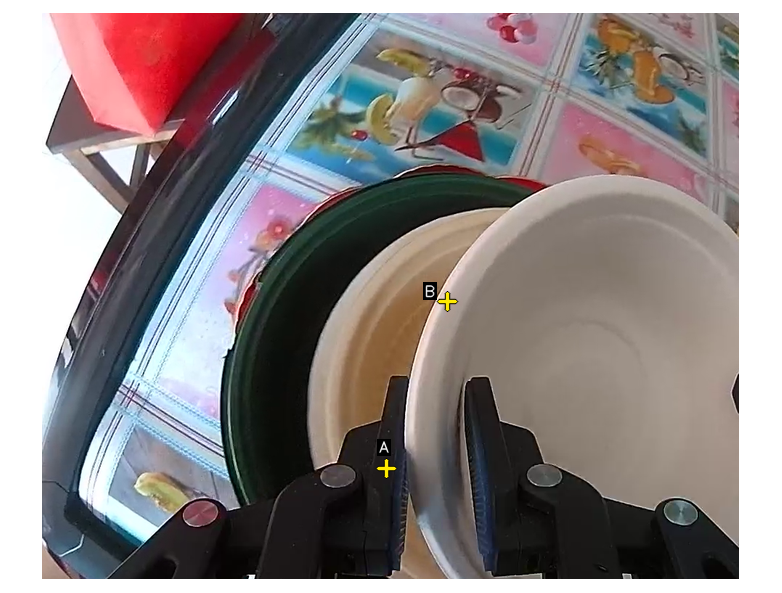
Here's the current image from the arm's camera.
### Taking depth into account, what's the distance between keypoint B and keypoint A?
about 4.0 cm

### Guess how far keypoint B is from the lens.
about 10.1 cm

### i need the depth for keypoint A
about 8.3 cm

